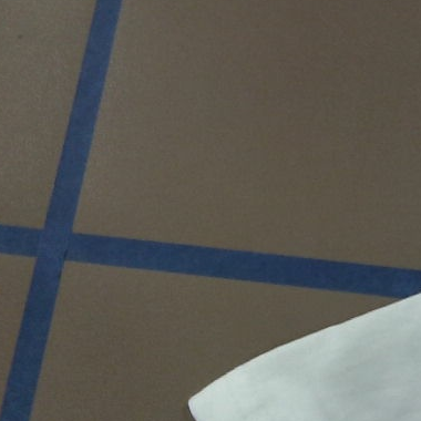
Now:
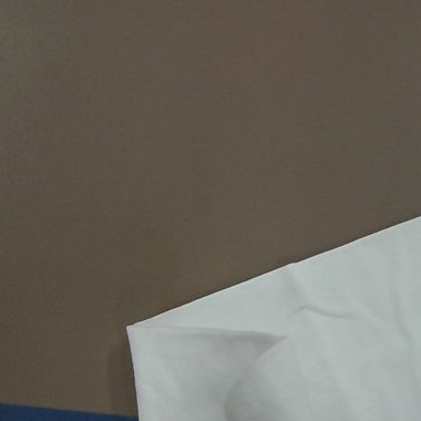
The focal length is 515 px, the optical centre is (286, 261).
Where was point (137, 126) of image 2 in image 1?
out of view
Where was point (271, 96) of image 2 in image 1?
out of view
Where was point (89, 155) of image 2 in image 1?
out of view
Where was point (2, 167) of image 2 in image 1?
out of view
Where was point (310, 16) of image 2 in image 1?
out of view
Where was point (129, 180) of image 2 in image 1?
out of view
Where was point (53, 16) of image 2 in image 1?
out of view
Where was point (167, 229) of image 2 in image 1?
out of view
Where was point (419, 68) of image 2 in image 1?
out of view
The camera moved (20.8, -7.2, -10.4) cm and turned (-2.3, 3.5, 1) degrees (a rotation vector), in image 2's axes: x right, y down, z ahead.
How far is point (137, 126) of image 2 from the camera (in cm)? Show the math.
Same point in image 1: out of view, so can't triangulate
Depth by eye ≈ 30.1 cm
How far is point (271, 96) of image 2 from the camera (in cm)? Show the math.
Same point in image 1: out of view, so can't triangulate
Depth by eye ≈ 30.6 cm
